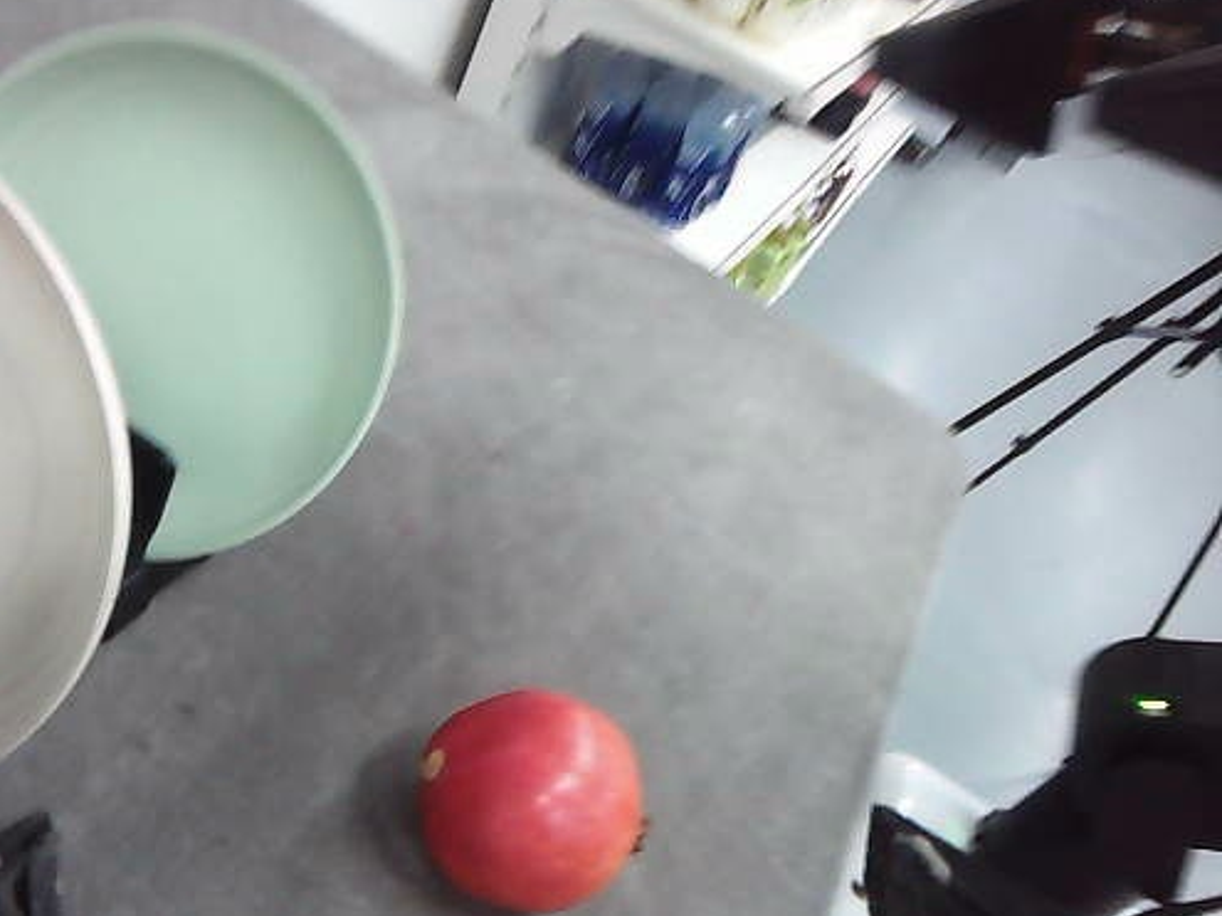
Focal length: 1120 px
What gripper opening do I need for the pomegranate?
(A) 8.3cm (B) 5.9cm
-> (A) 8.3cm
